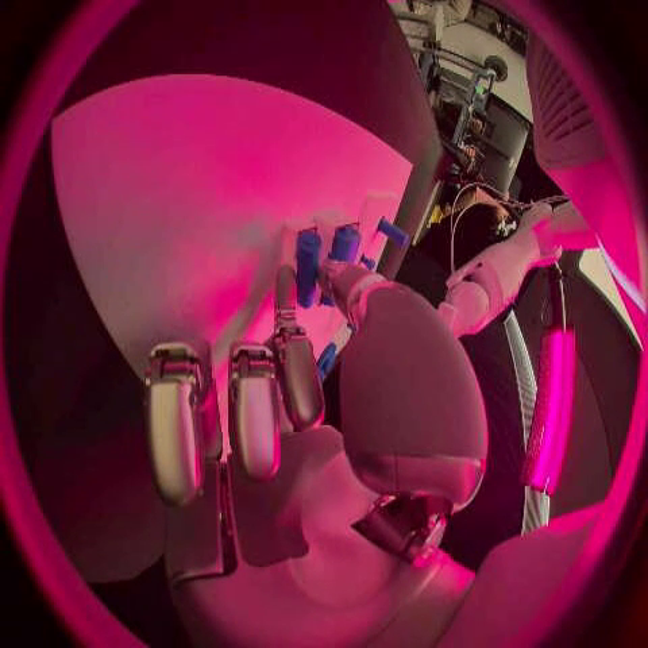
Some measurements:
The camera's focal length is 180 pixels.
- Work out how far pixel [321, 180] is from the camera's viewpoint. Measure in millimeters.
- 118 mm
- How far back from the lens is pixel [239, 281] in millimeters?
- 108 mm
- Pixel [340, 222] vs pixel [232, 274]: how much deeper into the scene is the first in millimeters?
- 37 mm
- Depth to pixel [257, 272], please. Measure in millimeters.
- 116 mm
- Which is at less depth: pixel [247, 259] or pixel [393, 208]?
- pixel [247, 259]
